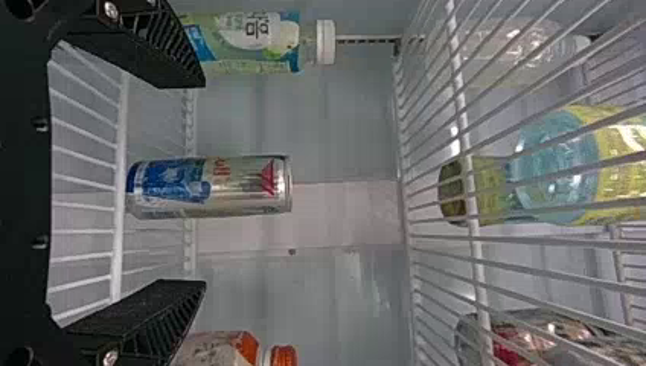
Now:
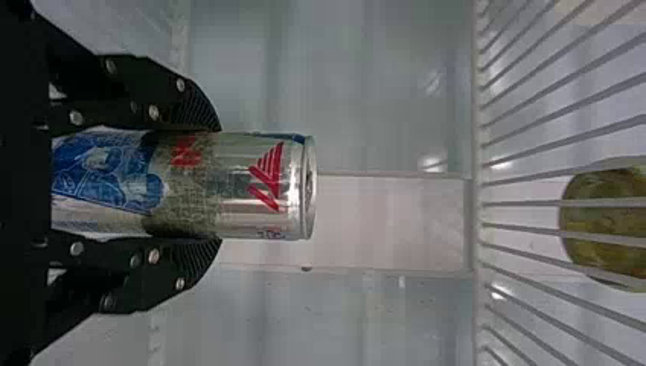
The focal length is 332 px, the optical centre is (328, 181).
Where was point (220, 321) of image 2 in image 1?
[233, 295]
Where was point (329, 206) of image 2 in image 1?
[306, 206]
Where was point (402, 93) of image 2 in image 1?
[350, 126]
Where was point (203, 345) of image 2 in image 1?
[222, 315]
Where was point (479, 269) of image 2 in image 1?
[409, 239]
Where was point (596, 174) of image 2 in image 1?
[445, 167]
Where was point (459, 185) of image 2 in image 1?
[392, 184]
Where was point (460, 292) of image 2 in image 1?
[400, 258]
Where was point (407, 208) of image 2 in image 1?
[359, 203]
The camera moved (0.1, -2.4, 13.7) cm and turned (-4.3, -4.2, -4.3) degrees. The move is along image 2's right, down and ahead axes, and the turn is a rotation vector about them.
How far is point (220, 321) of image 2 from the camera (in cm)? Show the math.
In image 1: (233, 295)
Lens distortion: small
With the camera's turn undone = (233, 295) rotated by (4.3, 4.2, 4.3) degrees = (254, 260)
Parallax in y = 260 - 321 = -61 px
Pixels from centre = 260 - 181 = 79 px
Depth = (focal length × move down - pixels from centre × move ahead) / parallax = (332 × (-2.4) - 79 × 13.7) / (-61) = (-796.8 - 1082.3) / (-61) = -1879.1 / (-61) = 30.8 cm
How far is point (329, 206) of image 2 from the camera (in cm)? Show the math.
In image 1: (306, 206)
Lens distortion: small
With the camera's turn undone = (306, 206) rotated by (4.3, 4.2, 4.3) degrees = (330, 180)
Parallax in y = 180 - 206 = -26 px
Pixels from centre = 180 - 181 = -1 px
Depth = (focal length × move down - pixels from centre × move ahead) / parallax = (332 × (-2.4) - (-1) × 13.7) / (-26) = (-796.8 - (-13.7)) / (-26) = -783.1 / (-26) = 30.1 cm
